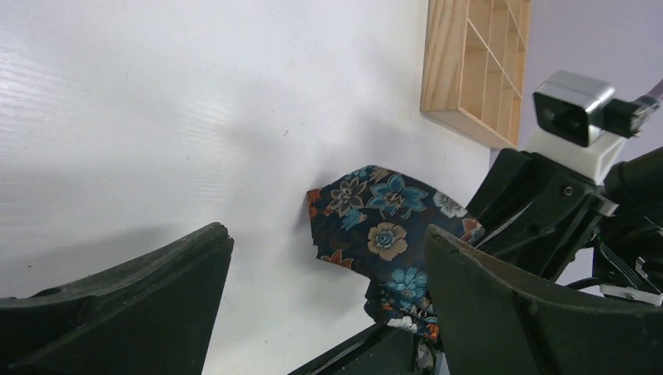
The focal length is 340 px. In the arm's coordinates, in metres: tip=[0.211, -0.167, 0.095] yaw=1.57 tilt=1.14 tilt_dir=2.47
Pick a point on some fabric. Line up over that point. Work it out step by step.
Fabric: at (374, 210)
Where the gripper would land: (207, 209)
Offset right in the image ≈ 0.089 m
Offset up in the image ≈ -0.005 m
Image right, in the arm's axes = (cos(yaw), sin(yaw)) = (cos(1.57), sin(1.57)) = (0.001, 1.000)
Image up, in the arm's axes = (-sin(yaw), cos(yaw)) = (-1.000, 0.001)
Move = offset right × image right + offset up × image up = 0.089 × (0.001, 1.000) + (-0.005) × (-1.000, 0.001) = (0.005, 0.089) m
Target = tip + move = (0.211, -0.167) + (0.005, 0.089) = (0.216, -0.078) m
Distance to move = √(0.005² + 0.089²) = 0.089 m
Lined up to begin with (within 0.02 m)? 0.089 ≥ 0.02, so no
